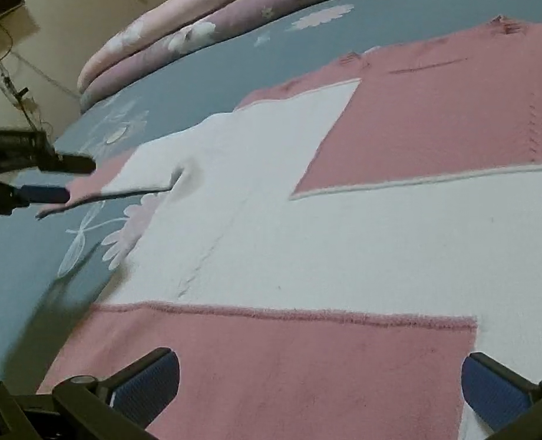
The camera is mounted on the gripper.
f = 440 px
By my estimate, the spot at pixel (230, 311) is 25 cm from the camera.
The depth of the spot at pixel (124, 36) is 143 cm.
By my estimate, the spot at pixel (119, 43) is 144 cm from the camera.
Depth-wise, of the spot at pixel (118, 79) and the spot at pixel (102, 173), the nearer is the spot at pixel (102, 173).
